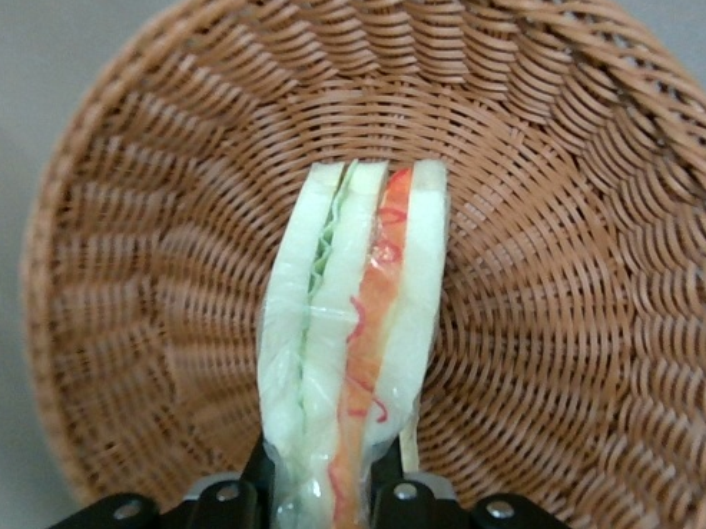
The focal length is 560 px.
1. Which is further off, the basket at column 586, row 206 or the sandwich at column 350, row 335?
basket
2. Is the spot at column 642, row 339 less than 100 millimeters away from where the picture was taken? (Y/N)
N.
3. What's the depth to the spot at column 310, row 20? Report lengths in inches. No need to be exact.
8
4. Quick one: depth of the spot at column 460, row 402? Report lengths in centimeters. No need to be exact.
24
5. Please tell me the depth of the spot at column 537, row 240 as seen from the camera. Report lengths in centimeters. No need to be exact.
23
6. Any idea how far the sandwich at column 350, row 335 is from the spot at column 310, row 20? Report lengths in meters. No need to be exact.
0.13
